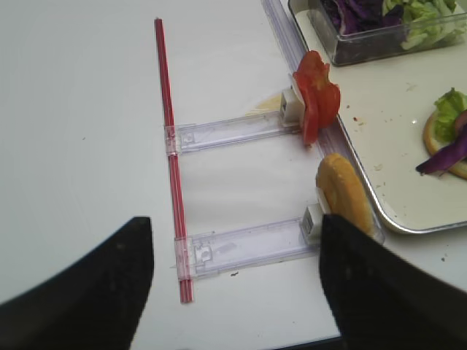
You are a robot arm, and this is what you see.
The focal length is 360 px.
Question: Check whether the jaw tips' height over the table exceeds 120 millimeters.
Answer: Yes

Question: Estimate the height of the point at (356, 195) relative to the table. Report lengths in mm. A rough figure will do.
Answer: It's 94 millimeters up.

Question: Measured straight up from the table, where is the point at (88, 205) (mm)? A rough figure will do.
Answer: It's 0 millimeters up.

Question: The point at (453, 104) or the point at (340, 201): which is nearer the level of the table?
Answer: It's the point at (453, 104).

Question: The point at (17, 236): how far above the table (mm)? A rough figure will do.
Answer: It's 0 millimeters up.

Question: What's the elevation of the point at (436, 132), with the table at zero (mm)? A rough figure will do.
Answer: It's 19 millimeters up.

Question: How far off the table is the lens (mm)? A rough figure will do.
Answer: It's 326 millimeters up.

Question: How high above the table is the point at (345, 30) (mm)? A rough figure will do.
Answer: Its height is 28 millimeters.

